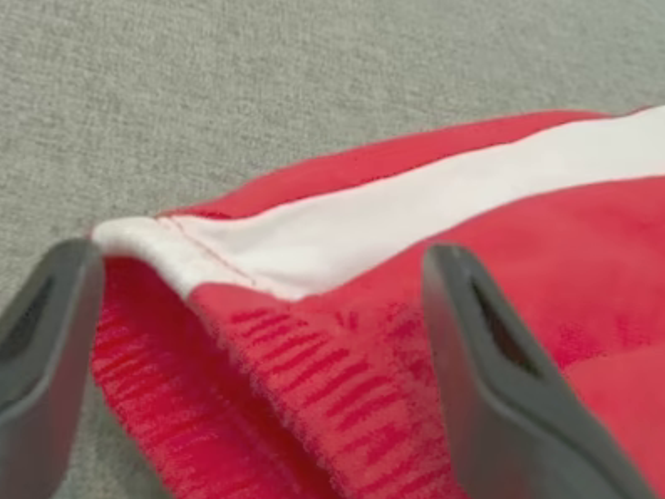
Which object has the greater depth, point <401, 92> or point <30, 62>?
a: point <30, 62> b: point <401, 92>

b

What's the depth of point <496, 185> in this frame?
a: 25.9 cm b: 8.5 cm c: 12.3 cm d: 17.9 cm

d

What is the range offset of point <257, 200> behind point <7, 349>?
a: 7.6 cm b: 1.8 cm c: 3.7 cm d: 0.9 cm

a

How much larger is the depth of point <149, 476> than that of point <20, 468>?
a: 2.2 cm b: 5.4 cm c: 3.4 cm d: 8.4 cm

b

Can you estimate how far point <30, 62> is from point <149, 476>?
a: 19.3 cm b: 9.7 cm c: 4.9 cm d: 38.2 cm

b

